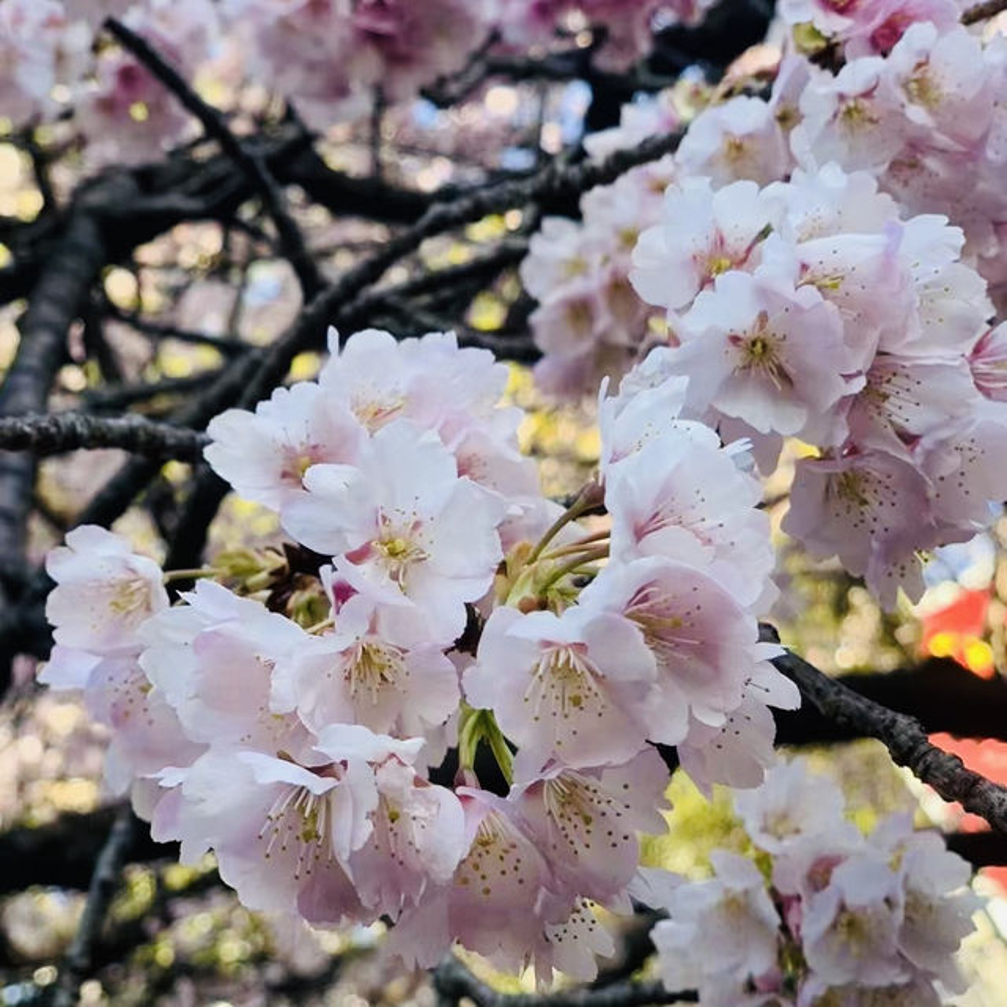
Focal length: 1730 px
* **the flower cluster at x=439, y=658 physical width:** 13.2 centimeters
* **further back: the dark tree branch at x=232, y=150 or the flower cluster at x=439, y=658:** The dark tree branch
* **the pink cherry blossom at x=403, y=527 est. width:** 3.8 centimeters
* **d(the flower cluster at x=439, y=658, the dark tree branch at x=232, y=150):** 32.8 centimeters
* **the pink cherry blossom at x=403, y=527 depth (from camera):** 32.0 centimeters
